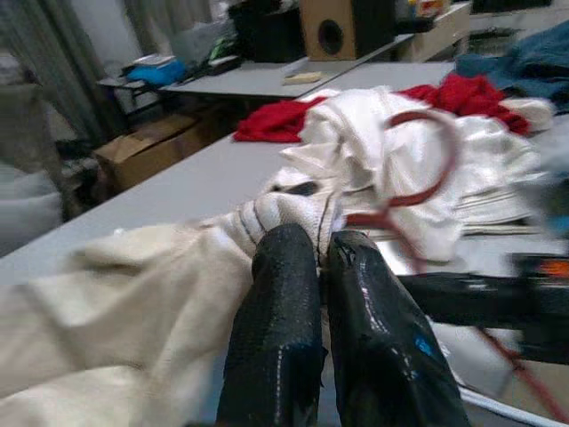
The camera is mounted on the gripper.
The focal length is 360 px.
Q1. How far from the camera would you say the spot at pixel (396, 221) is? Use cm. Number only.
A1. 44.1

Q2. How far from the camera would you say the spot at pixel (272, 314) is? Use cm. Number only.
A2. 6.1

Q3. How far from the camera would you say the spot at pixel (506, 215) is? Use cm. Number only.
A3. 42.1

Q4. How far from the camera would you say the spot at pixel (412, 179) is? Use cm. Number only.
A4. 44.3

Q5. How far from the camera would you say the spot at pixel (53, 344) is? Use cm. Number only.
A5. 20.6

Q6. How far from the camera would you say the spot at pixel (497, 247) is? Use cm. Number only.
A6. 39.9

Q7. Give me the depth of the spot at pixel (507, 141). Use cm. Number only.
A7. 46.7

Q8. Q: distance between the spot at pixel (396, 221) and the spot at pixel (497, 247)? Use cm. Number only.
A8. 11.4

